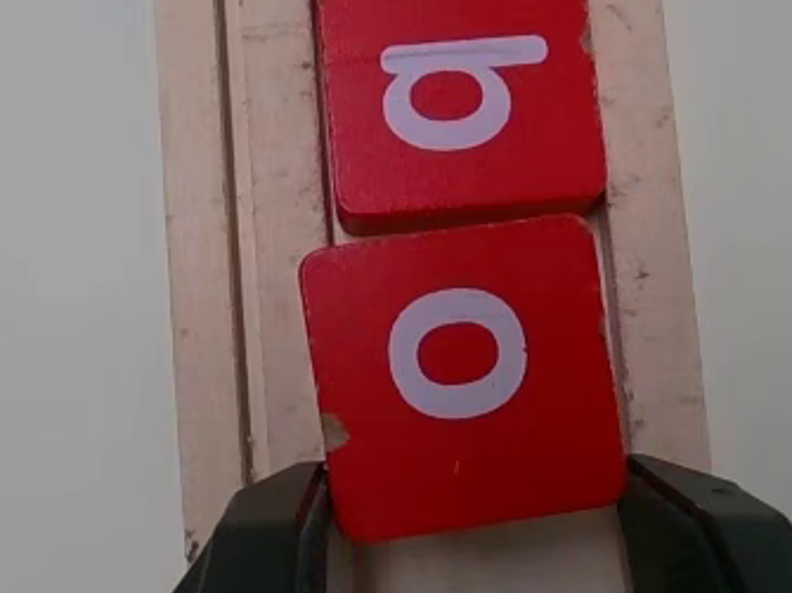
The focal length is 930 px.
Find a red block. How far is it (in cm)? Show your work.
Pixel: (466, 386)
Edge pixels: (443, 233), (484, 523)
Size in pixels = √((484 − 443)² + (523 − 233)²) = 293 px
True size ≈ 2.9 cm
Distance = focal length × true size ÷ size in pixels = 930 × 2.9 ÷ 293 = 9.2 cm
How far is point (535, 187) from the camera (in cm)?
10.8
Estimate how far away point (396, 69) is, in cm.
10.8
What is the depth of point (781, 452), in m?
0.116
